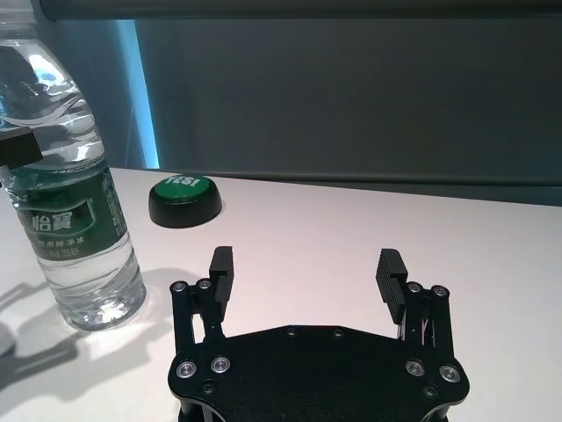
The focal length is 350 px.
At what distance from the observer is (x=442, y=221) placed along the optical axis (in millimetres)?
400

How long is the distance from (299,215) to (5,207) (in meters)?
0.37

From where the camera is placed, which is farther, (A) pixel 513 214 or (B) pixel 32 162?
(A) pixel 513 214

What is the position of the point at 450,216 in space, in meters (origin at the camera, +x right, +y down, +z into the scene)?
(0.201, 0.002, 0.412)

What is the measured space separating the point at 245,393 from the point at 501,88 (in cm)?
100.8

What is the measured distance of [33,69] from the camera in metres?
0.19

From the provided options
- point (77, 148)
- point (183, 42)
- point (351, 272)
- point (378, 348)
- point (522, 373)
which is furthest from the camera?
point (183, 42)

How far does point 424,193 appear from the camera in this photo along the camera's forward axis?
0.84 metres

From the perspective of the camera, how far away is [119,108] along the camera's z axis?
0.91 meters

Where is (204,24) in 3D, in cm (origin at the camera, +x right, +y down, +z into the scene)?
(-19.4, -46.9, 84.5)

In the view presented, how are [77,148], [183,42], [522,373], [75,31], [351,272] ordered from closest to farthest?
[77,148]
[522,373]
[351,272]
[75,31]
[183,42]

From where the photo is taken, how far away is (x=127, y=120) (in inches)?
37.47

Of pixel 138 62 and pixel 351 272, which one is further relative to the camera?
pixel 138 62

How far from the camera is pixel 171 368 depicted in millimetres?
102

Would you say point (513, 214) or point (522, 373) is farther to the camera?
point (513, 214)

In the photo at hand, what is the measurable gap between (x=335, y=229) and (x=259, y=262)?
0.10 metres

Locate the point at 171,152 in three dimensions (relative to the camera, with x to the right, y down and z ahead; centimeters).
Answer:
(-33.4, -18.7, 103.7)

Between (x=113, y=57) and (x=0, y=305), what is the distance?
2.536ft

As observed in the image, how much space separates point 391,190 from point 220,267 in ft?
2.48

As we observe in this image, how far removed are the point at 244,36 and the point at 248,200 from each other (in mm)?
585

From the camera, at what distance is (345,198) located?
1.484ft

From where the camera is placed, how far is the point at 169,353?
24.8cm

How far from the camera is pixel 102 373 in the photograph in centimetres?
23.5
